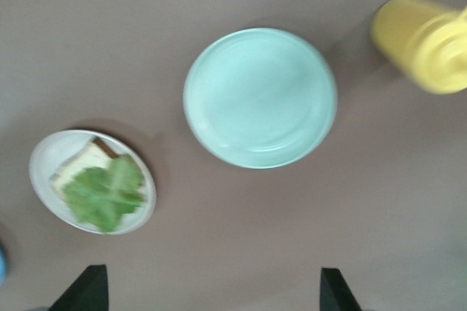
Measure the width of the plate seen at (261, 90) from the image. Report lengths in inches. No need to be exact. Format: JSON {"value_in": 8}
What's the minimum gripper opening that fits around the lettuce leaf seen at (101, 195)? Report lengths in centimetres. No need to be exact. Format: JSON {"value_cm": 10}
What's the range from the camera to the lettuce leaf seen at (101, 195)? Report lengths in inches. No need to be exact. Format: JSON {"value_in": 23}
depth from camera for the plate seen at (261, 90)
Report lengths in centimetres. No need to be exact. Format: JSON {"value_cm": 50}
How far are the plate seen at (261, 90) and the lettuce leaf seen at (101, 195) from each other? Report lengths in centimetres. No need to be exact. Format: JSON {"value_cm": 32}
